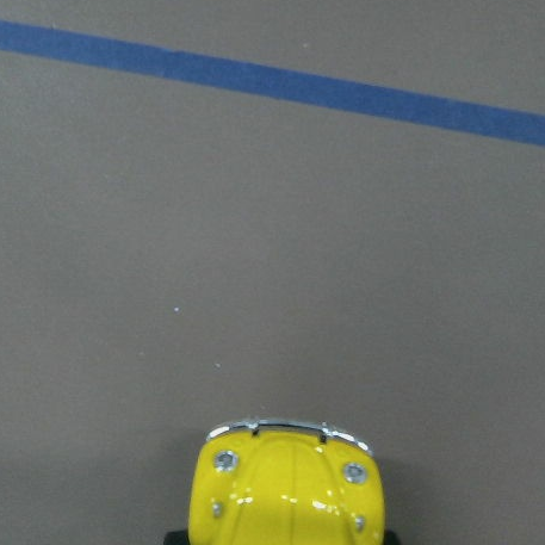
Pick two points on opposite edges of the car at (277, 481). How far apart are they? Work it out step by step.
True size ≈ 4.6 cm
Endpoints: (193, 481), (381, 481)
Apparent size = 381 − 193 = 188 px
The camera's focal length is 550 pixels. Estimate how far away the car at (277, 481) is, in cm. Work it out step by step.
Depth = focal length × true size ÷ apparent size = 550 × 4.6 ÷ 188 = 13.5 cm
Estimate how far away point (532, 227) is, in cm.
18.1
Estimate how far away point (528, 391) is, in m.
0.18
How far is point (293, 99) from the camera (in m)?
0.18
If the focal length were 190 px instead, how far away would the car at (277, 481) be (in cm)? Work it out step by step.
Depth = focal length × true size ÷ apparent size = 190 × 4.6 ÷ 188 = 4.6 cm
